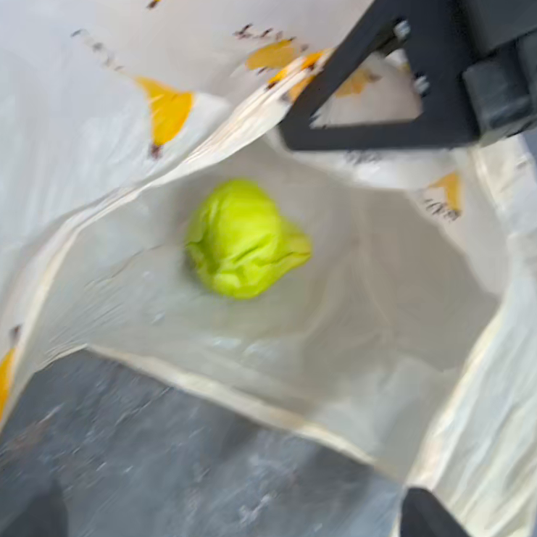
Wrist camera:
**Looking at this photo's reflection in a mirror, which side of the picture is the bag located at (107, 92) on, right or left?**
Right.

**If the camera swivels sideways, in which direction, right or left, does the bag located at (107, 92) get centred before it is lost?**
Left.

